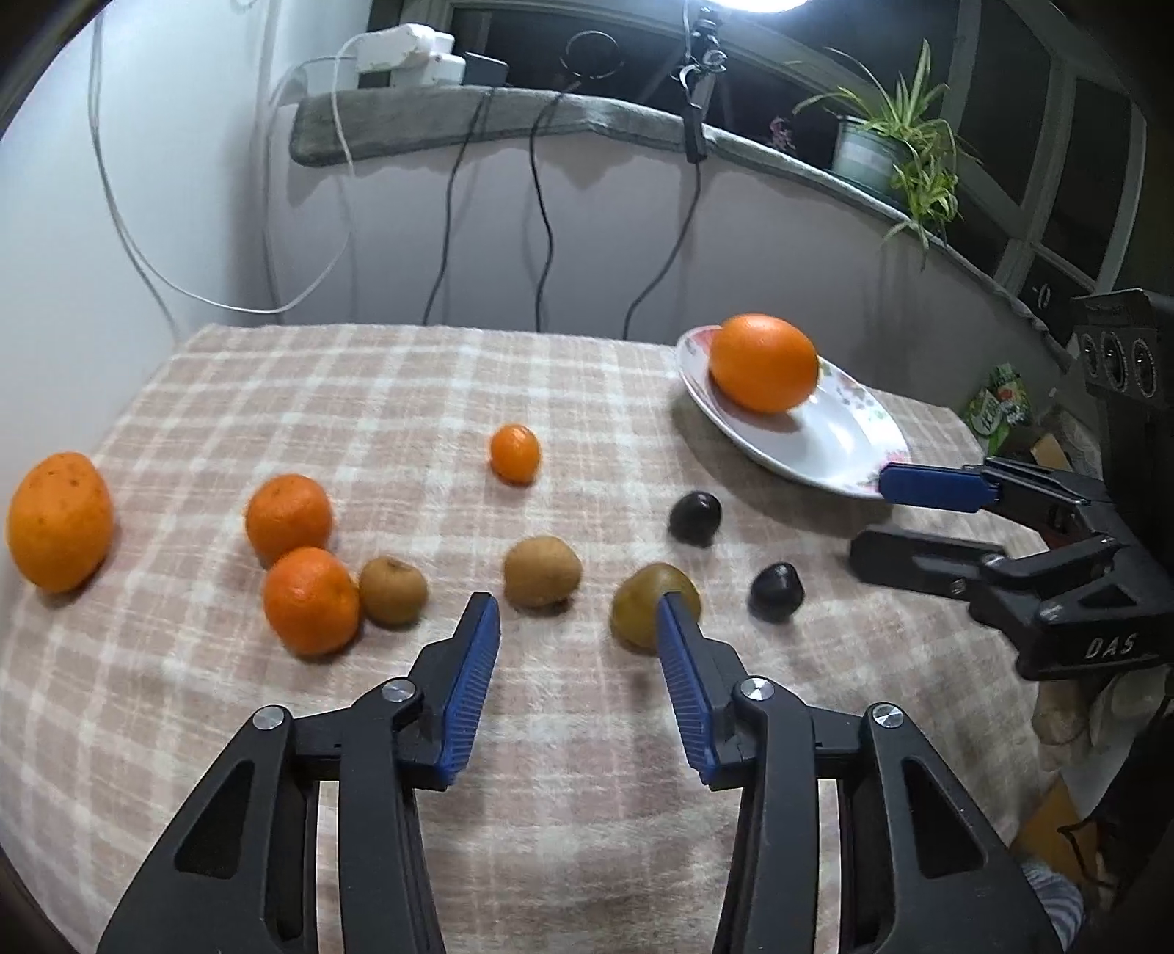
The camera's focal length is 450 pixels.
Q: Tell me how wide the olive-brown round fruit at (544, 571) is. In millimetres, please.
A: 29
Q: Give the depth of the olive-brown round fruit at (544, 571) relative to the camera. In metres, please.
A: 0.159
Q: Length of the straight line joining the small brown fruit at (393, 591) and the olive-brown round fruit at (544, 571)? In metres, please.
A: 0.055
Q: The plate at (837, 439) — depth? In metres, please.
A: 0.287
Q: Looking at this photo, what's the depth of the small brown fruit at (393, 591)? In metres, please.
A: 0.147
